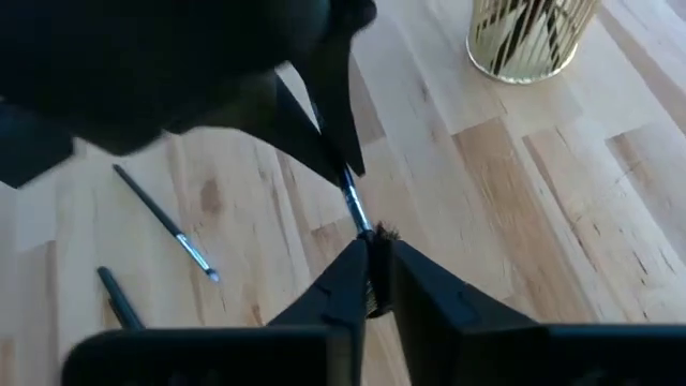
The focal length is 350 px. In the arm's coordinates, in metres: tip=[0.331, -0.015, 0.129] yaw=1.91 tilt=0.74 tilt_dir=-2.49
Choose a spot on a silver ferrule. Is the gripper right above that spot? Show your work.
Silver ferrule: at (189, 247)
Going straight down, the gripper lands at: (419, 285)
Error right in the image ≈ -0.180 m
Error up in the image ≈ 0.032 m
Image right, in the arm's axes = (cos(yaw), sin(yaw)) = (cos(1.91), sin(1.91)) = (-0.333, 0.943)
Image up, in the arm's axes = (-sin(yaw), cos(yaw)) = (-0.943, -0.333)
Move = error right × image right + error up × image up = -0.180 × (-0.333, 0.943) + 0.032 × (-0.943, -0.333) = (0.030, -0.180) m
New position = tip + move = (0.331, -0.015) + (0.030, -0.180) = (0.361, -0.195) m
Distance to move = √(0.030² + (-0.180)²) = 0.182 m
Lined up (within 0.02 m)? 0.182 ≥ 0.02, so no
